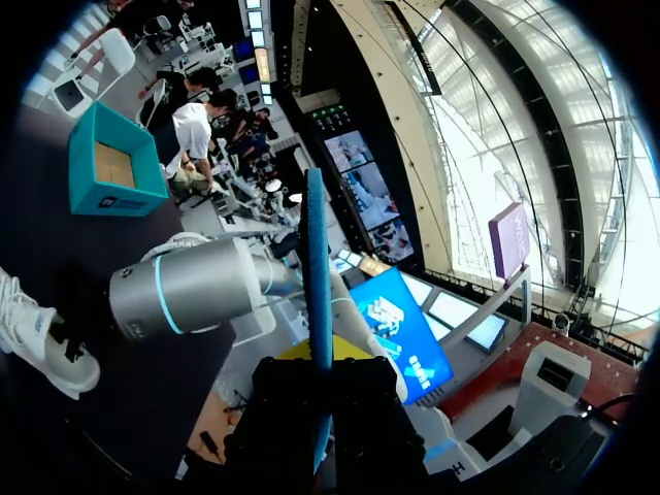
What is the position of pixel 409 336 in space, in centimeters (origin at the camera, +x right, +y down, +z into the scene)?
(60.9, 62.8, 146.4)

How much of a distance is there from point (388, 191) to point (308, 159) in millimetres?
2880

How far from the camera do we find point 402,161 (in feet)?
18.565

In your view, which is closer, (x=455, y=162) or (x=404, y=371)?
(x=404, y=371)

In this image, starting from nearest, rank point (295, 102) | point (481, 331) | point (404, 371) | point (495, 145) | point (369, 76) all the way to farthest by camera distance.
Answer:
point (404, 371) < point (481, 331) < point (495, 145) < point (369, 76) < point (295, 102)

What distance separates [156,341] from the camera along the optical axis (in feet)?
1.429

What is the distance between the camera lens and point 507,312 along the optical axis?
9.173ft

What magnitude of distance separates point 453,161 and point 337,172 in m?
3.695

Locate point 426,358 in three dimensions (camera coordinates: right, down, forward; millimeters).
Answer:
(738, 796, 1383)

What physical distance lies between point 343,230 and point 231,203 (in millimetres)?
5554

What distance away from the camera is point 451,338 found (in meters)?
1.598

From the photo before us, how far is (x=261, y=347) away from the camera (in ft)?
9.065

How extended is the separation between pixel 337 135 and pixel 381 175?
198.1 cm

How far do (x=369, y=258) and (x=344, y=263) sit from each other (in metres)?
0.901

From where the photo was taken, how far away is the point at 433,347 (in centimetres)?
140.6

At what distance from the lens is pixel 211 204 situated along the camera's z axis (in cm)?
224.7

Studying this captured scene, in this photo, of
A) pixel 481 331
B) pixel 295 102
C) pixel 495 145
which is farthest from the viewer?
pixel 295 102

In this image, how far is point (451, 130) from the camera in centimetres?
438.3

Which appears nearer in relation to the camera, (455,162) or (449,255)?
(455,162)

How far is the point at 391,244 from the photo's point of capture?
7.060m

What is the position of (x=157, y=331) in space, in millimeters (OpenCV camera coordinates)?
(-195, 90, 180)

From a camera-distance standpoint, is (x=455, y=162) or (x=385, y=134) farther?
(x=385, y=134)

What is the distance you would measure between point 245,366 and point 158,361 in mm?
2085
